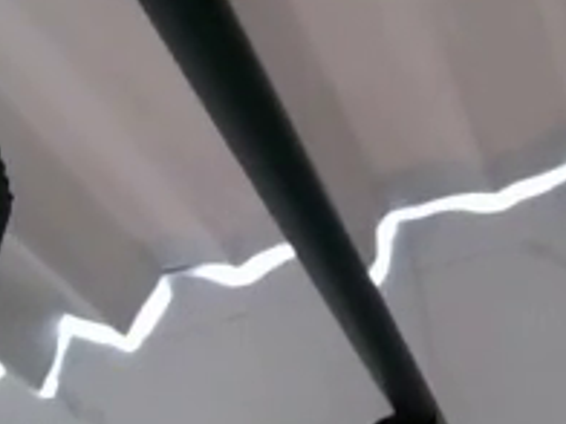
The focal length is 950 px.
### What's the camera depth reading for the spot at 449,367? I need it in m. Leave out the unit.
1.28

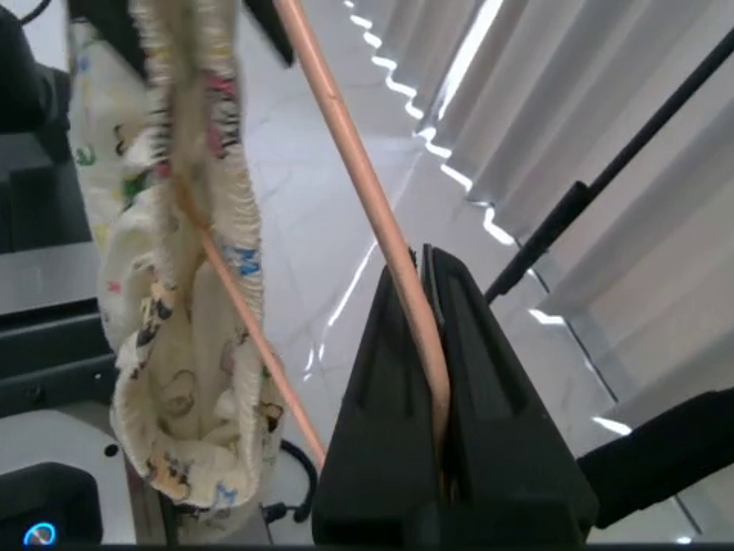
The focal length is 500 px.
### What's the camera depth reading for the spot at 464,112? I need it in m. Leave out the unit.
1.91

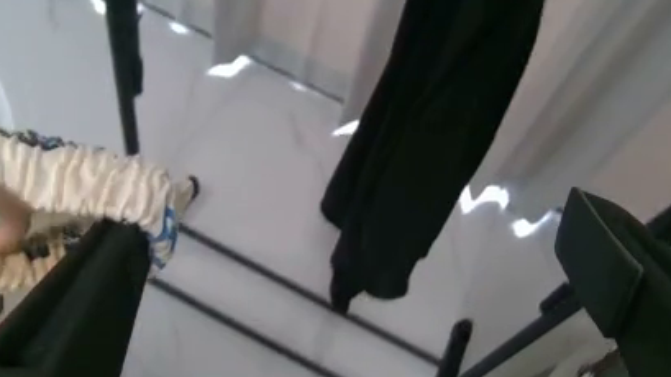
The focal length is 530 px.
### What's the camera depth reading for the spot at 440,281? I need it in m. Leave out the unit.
1.31

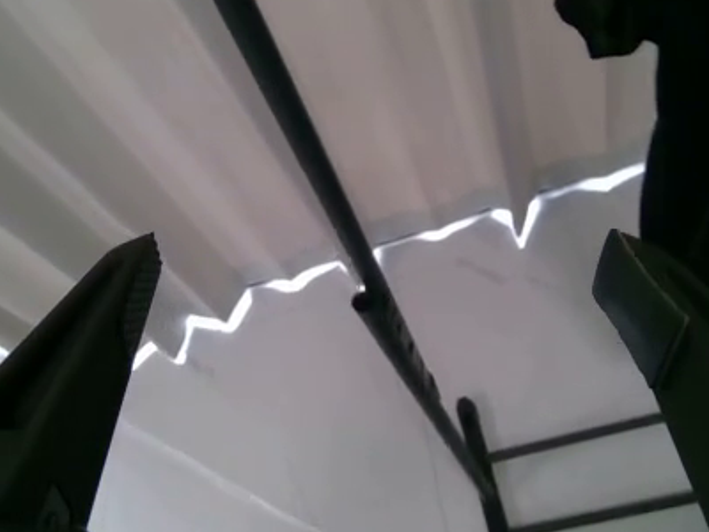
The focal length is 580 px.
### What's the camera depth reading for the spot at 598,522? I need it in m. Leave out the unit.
1.03

